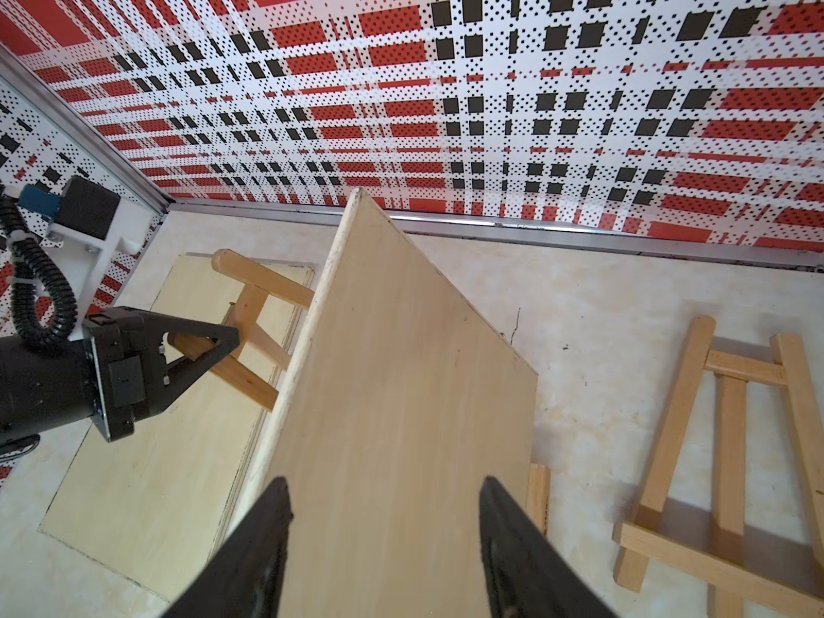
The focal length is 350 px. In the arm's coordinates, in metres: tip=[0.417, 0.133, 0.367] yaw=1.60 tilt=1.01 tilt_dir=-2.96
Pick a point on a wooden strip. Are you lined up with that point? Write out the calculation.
Wooden strip: pixel (630, 567)
Spot straight below the gripper: (436, 515)
Offset right in the picture: about 0.162 m
Offset up in the picture: about -0.037 m
Picture right, in the arm's axes = (cos(yaw), sin(yaw)) = (cos(1.60), sin(1.60)) = (-0.029, 1.000)
Picture up, in the arm's axes = (-sin(yaw), cos(yaw)) = (-1.000, -0.029)
Move = offset right * picture right + offset up * picture up = 0.162 * (-0.029, 1.000) + (-0.037) * (-1.000, -0.029) = (0.032, 0.163) m
New position = tip + move = (0.417, 0.133) + (0.032, 0.163) = (0.449, 0.296) m
Distance to move = sqrt(0.032^2 + 0.163^2) = 0.166 m
Lined up (within 0.02 m)? 0.166 >= 0.02, so no
